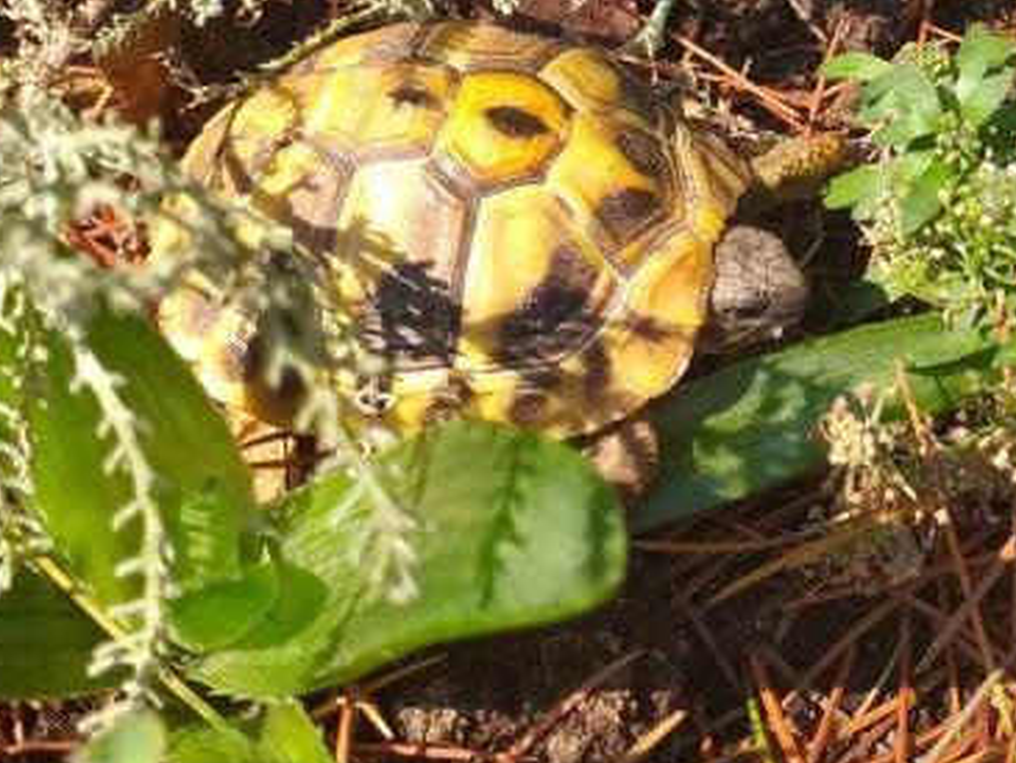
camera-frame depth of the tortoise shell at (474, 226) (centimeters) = 65
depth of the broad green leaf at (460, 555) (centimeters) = 53
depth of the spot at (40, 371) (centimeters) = 55
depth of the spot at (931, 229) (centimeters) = 65
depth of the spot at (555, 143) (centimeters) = 67
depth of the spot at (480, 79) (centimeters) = 67
